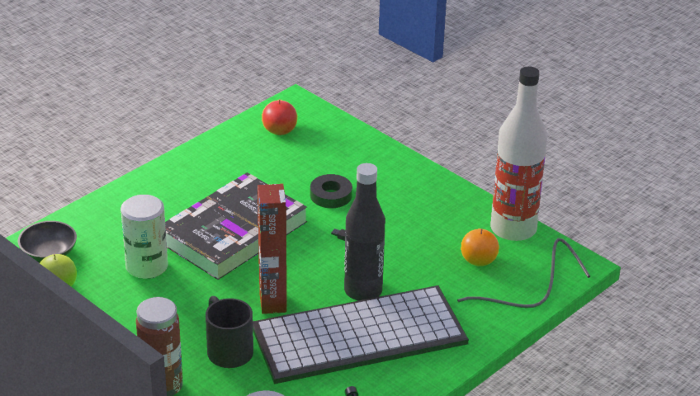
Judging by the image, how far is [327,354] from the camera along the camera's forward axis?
2.331m

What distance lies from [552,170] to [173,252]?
153.0cm

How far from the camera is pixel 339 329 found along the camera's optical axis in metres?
2.379

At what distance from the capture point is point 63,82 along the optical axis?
4120 mm

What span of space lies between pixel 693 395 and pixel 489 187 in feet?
2.587

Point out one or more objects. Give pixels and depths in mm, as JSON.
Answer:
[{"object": "book", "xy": [224, 227], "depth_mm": 2543}, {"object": "bowl", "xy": [47, 239], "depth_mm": 2552}]

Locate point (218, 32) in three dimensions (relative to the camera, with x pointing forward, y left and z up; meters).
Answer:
(4.330, 0.359, 0.451)

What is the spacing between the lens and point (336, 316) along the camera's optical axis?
94.41 inches

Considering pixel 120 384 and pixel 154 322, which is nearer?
pixel 120 384

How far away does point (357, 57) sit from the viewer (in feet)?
13.918

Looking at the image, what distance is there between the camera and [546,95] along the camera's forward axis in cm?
411.3

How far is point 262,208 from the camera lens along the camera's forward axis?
2.301 m

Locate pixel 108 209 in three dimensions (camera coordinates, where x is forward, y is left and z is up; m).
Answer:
(2.626, 0.399, -0.018)

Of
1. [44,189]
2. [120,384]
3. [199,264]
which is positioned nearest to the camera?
[120,384]

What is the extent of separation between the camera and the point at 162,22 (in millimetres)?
4366

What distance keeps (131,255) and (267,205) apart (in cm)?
28.0

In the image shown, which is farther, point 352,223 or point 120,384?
point 352,223

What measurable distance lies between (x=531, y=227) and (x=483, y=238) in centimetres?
11.6
